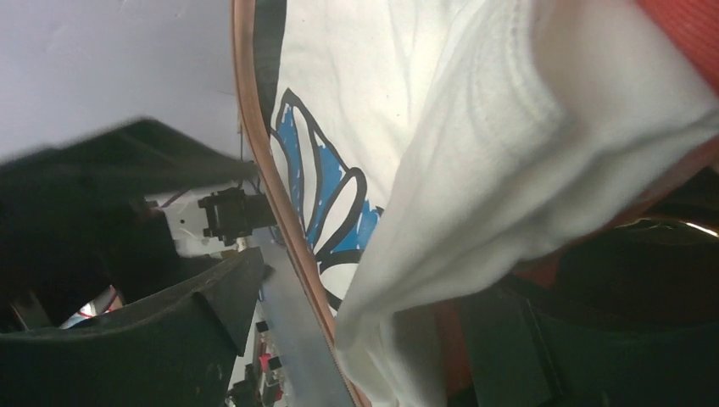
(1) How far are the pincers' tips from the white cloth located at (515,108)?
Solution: 8.9 cm
